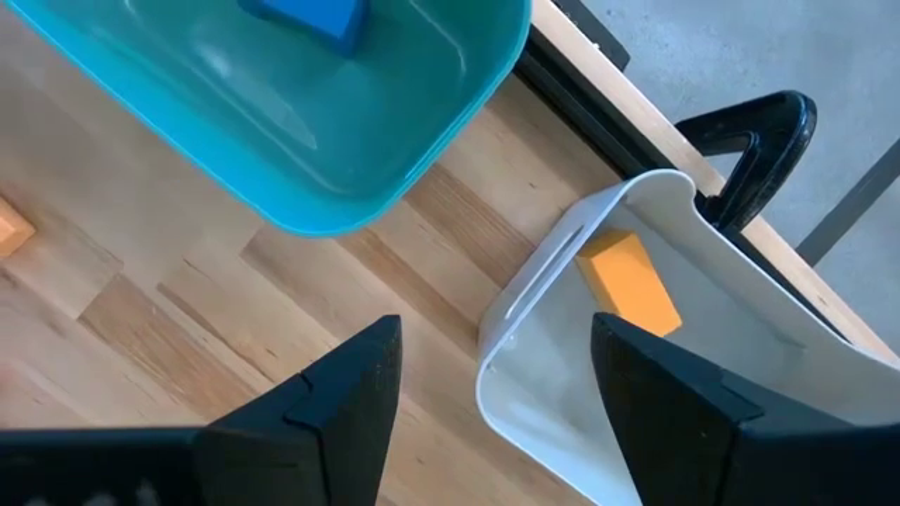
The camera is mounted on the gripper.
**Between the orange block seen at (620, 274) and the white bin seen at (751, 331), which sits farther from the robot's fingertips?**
the white bin

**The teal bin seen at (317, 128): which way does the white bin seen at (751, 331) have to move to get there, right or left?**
left

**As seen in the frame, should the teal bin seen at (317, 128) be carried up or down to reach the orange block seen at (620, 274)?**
down

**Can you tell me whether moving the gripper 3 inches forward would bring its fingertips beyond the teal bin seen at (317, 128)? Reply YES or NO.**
NO

